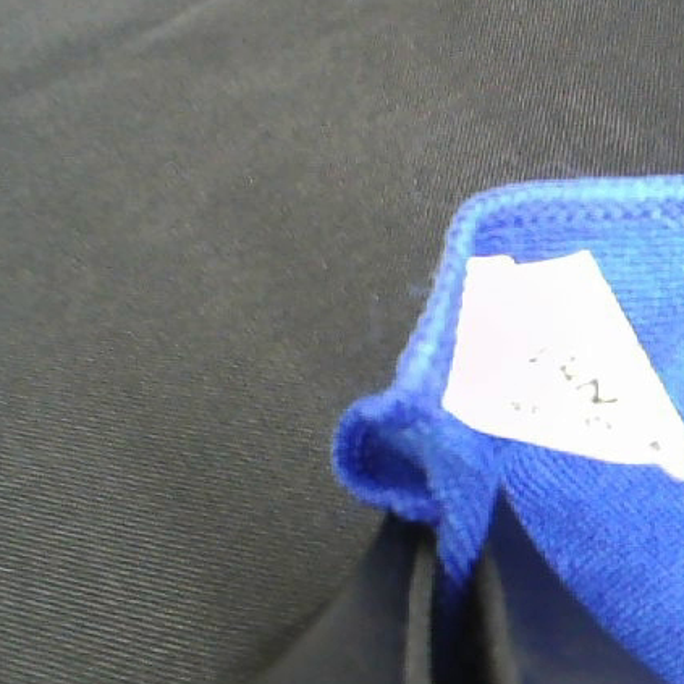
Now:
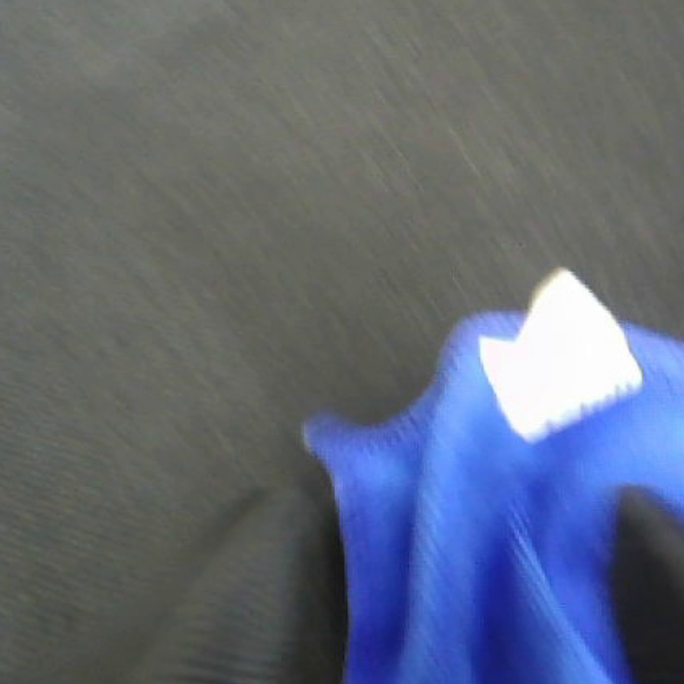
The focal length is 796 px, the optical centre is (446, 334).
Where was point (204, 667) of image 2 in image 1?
on the gripper
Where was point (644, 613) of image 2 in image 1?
on the gripper
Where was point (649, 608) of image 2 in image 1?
on the gripper
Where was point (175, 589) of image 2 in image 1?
on the gripper
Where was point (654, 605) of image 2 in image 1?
on the gripper
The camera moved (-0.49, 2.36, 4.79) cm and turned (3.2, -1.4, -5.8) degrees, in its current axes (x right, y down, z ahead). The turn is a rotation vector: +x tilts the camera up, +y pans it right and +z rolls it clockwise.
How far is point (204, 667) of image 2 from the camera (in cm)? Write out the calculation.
Same point in image 1: it moves with the camera, so can't triangulate
Estimated depth ≈ 9.4 cm
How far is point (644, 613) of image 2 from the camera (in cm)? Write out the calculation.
Same point in image 1: it moves with the camera, so can't triangulate
Estimated depth ≈ 11.3 cm
